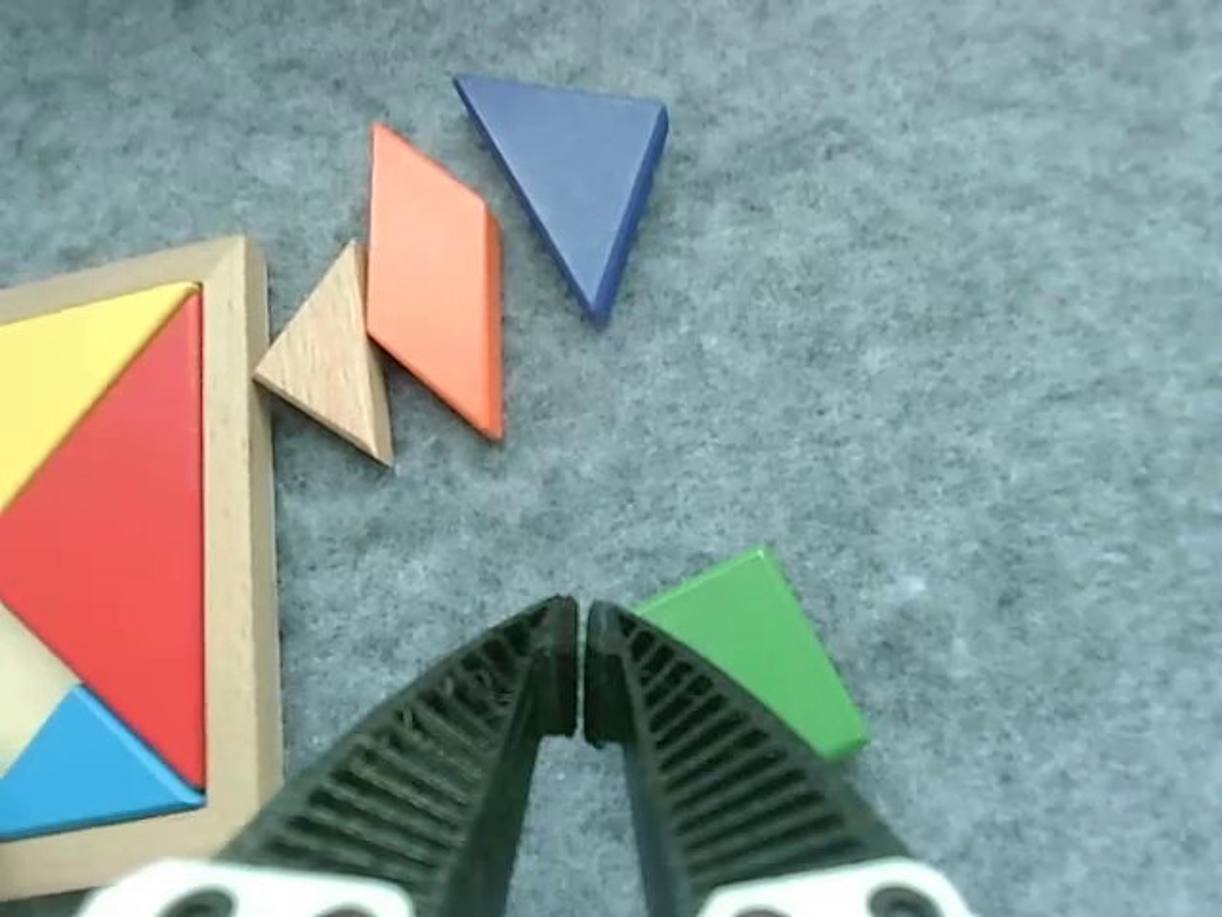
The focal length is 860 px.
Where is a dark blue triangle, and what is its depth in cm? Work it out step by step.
Location: (573, 165)
Edges: (523, 204), (668, 120)
Size in the image = √((668 - 523)² + (204 - 120)²) = 168 px
Real size ≈ 3.3 cm
Depth = focal length × real size / size in the image = 860 × 3.3 / 168 = 16.9 cm
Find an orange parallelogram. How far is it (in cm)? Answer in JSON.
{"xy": [434, 279], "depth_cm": 16.8}
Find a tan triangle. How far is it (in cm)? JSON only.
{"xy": [335, 363], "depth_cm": 16.6}
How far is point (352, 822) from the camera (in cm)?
8.2
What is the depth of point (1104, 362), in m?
0.153
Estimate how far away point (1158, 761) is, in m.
0.133
